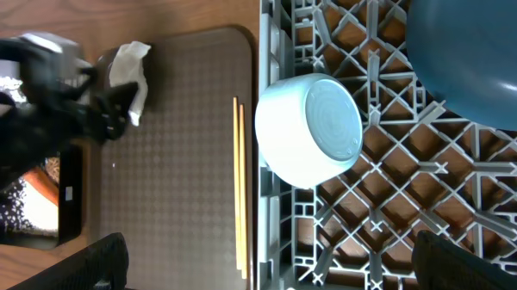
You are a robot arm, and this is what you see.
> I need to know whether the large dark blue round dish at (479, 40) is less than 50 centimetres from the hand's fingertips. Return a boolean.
True
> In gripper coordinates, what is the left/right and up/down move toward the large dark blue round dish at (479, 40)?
Right by 16.6 centimetres, up by 6.2 centimetres
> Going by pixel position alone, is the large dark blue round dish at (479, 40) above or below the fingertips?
Above
